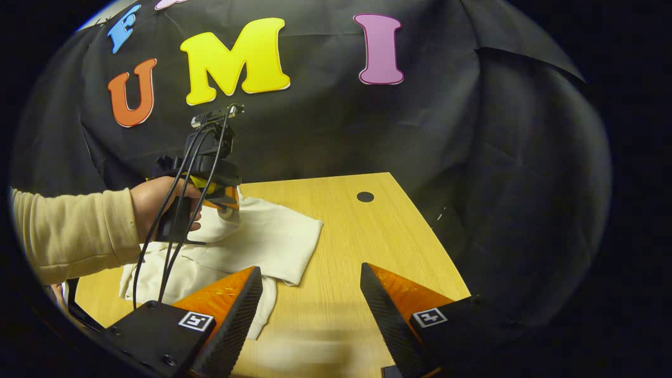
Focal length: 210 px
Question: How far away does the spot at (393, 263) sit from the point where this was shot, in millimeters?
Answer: 425

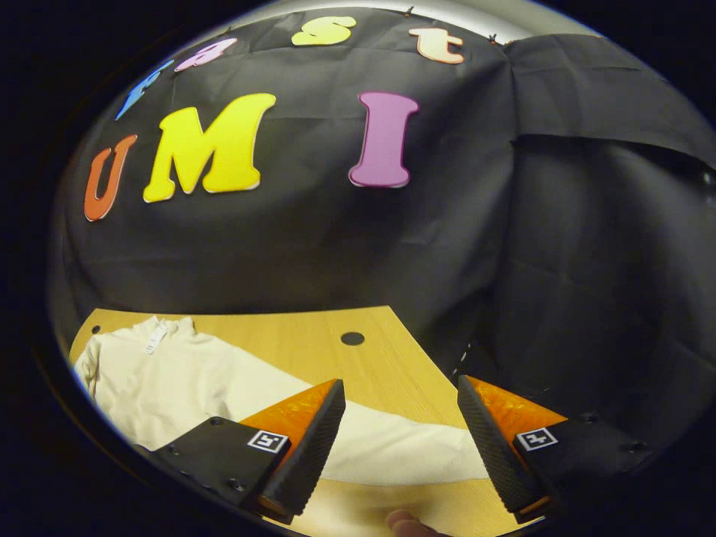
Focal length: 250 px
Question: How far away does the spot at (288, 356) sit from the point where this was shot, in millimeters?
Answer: 453

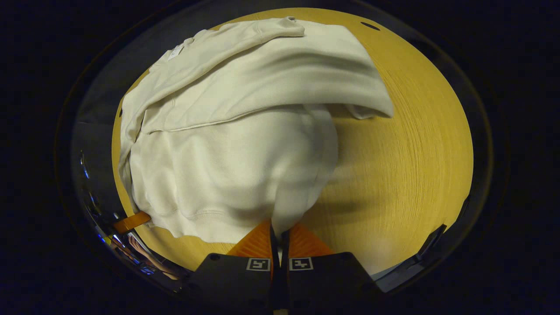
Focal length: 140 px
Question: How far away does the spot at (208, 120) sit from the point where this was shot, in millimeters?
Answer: 131

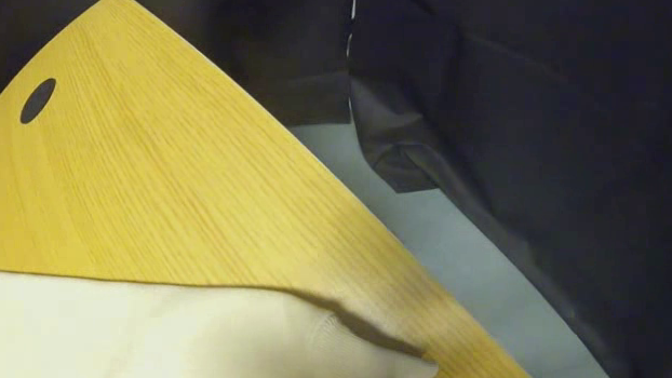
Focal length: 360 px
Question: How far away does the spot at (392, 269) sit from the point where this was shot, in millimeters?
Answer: 152

